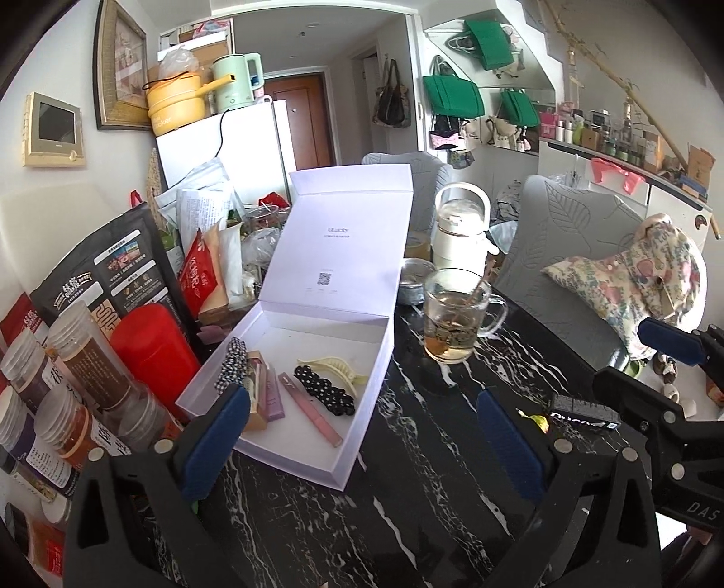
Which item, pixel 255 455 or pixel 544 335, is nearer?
pixel 255 455

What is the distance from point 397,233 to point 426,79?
70.60 inches

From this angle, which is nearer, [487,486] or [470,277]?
[487,486]

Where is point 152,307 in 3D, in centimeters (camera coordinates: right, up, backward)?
(-27.0, -0.1, -28.7)

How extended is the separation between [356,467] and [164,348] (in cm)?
26.1

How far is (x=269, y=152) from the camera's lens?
900 millimetres

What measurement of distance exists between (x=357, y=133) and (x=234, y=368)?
3329 mm

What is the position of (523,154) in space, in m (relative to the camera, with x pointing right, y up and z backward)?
(1.272, 1.182, -1.659)

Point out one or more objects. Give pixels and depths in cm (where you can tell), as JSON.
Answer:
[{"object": "checked scrunchie", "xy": [231, 364], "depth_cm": 29.0}, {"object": "tan box", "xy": [254, 389]}, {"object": "open white box", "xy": [365, 406], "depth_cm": 29.0}, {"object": "black dotted clip", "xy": [323, 395], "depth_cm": 32.6}, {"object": "grey chair", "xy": [571, 253]}, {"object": "red canister", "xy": [152, 349], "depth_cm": 25.3}]

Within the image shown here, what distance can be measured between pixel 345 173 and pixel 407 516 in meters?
0.498

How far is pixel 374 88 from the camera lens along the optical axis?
2238 millimetres

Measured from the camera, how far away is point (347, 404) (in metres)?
0.309

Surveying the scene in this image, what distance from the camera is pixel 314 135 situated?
3339mm

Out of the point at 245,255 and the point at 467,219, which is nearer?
the point at 467,219

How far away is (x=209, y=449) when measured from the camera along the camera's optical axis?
7.2 centimetres

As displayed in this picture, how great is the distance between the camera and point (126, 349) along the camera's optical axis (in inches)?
9.15

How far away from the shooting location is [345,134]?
10.093 feet

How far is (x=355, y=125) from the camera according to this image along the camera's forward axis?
2.782 meters
